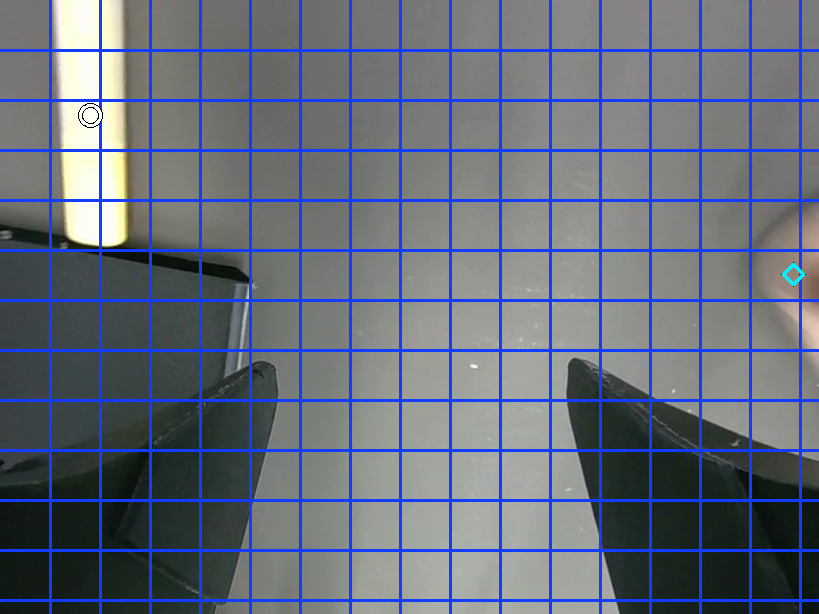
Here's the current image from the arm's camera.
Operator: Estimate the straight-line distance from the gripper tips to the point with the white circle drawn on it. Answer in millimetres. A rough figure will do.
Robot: 173 millimetres.
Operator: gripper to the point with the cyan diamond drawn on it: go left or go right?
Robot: Right.
